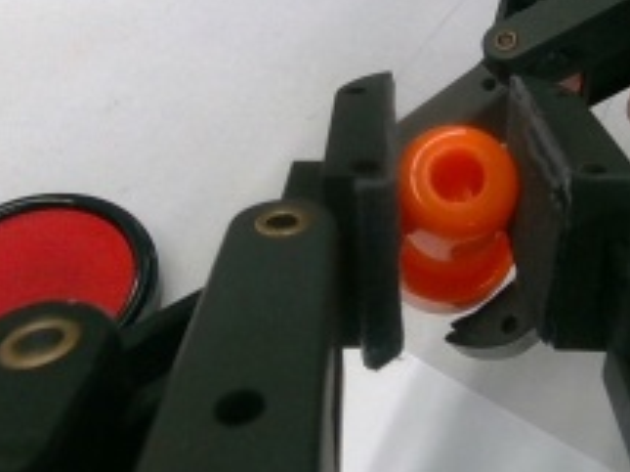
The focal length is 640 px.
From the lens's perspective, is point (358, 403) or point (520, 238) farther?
point (358, 403)

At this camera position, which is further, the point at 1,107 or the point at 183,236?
the point at 1,107

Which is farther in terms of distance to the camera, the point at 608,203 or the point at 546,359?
the point at 546,359

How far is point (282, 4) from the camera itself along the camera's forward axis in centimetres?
31.2

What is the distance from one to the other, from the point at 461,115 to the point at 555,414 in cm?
11.1

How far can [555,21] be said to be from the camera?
129mm

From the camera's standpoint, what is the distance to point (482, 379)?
20.1cm

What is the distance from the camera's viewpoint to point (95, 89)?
27.0cm

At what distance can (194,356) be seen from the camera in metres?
0.06

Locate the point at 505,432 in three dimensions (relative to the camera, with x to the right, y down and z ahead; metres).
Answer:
(0.058, 0.060, 0.191)

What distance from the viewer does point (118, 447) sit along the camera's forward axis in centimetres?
6.7

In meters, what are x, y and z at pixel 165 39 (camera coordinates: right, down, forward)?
(-0.066, -0.089, 0.291)

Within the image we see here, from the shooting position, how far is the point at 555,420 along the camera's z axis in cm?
19.4

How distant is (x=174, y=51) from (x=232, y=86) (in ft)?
0.11

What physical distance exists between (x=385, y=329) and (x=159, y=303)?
0.442 ft

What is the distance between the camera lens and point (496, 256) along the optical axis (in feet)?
0.35

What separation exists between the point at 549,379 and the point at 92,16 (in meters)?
0.25

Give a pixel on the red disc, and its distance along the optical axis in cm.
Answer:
(27, 271), 20.5 cm
